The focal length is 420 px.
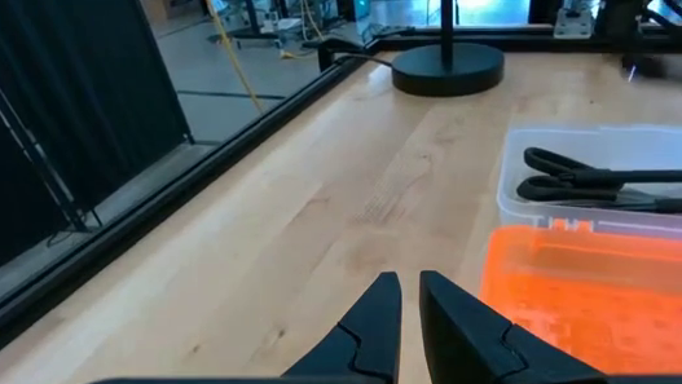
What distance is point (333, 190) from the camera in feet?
1.26

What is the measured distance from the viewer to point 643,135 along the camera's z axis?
0.33 metres

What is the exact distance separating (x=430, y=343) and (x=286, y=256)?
0.24m

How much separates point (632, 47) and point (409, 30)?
34.9 cm

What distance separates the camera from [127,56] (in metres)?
2.37

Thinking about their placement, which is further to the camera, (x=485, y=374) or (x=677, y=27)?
(x=677, y=27)

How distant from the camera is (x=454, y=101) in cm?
51.6

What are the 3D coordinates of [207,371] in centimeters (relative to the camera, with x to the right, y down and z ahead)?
(-7.9, 10.7, 24.9)

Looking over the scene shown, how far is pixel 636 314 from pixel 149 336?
0.978ft

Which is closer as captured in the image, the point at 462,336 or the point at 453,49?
the point at 462,336

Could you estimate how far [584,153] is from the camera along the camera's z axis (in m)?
0.35

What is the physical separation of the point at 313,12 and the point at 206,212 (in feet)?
13.44

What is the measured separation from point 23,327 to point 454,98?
0.48m

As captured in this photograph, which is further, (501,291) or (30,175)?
(30,175)

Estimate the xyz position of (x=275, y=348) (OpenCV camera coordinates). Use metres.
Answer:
(-0.040, 0.096, 0.254)

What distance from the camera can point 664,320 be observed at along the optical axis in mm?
211

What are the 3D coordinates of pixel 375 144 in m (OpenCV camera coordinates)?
(0.038, -0.051, 0.451)

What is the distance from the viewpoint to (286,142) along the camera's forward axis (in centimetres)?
48.6

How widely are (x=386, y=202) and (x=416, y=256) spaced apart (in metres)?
0.07

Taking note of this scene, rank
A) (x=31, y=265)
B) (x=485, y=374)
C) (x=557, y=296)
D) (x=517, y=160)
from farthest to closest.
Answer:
(x=31, y=265)
(x=517, y=160)
(x=557, y=296)
(x=485, y=374)

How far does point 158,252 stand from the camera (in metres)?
0.35

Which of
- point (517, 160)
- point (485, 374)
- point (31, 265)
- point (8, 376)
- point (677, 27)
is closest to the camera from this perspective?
point (485, 374)

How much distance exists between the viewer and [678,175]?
30.1 centimetres
